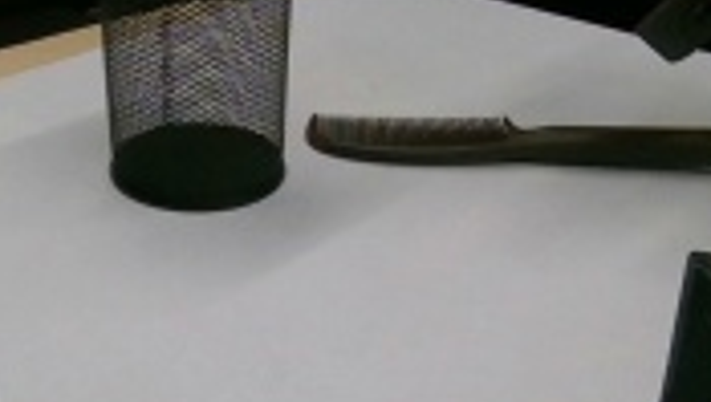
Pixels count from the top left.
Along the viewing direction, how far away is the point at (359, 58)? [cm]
about 58.3cm
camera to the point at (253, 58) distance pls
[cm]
about 36.9cm
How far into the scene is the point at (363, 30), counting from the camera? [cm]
about 63.3cm
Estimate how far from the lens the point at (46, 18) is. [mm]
about 1274mm
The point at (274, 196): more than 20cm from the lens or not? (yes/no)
yes
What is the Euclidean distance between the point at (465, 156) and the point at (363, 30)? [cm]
about 20.8cm
